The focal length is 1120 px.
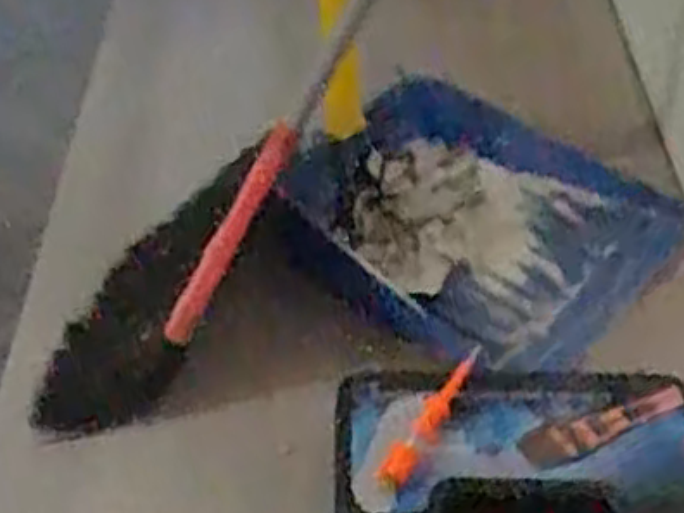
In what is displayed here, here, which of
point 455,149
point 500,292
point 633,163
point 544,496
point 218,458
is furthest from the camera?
point 633,163

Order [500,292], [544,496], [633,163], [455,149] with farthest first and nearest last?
[633,163]
[455,149]
[500,292]
[544,496]

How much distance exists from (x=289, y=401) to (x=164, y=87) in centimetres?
49.8

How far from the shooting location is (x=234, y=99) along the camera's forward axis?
1.265 metres

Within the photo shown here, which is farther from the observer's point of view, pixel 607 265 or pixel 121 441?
pixel 607 265

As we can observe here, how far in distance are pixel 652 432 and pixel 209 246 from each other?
35.8 cm

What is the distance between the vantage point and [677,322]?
0.972 m

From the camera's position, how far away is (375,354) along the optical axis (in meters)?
0.846

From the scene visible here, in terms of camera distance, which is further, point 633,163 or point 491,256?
point 633,163

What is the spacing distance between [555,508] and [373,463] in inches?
4.78

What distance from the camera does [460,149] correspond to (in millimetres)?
1072

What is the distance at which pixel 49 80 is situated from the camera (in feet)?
3.604

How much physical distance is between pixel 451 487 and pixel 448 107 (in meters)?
0.431

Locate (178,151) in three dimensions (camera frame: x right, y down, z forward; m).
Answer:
(-0.191, -0.124, 1.305)

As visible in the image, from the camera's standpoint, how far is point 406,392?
31.65 inches

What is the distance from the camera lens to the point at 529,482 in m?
0.757

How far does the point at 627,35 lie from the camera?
1.338m

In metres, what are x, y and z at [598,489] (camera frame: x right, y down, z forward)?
(0.166, 0.153, 0.756)

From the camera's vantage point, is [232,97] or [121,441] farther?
[232,97]

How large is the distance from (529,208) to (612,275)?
3.64 inches

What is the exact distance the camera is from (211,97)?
1.295 metres

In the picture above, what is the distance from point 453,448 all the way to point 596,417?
0.333 feet

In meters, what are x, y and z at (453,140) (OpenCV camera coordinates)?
(0.103, -0.108, 1.072)
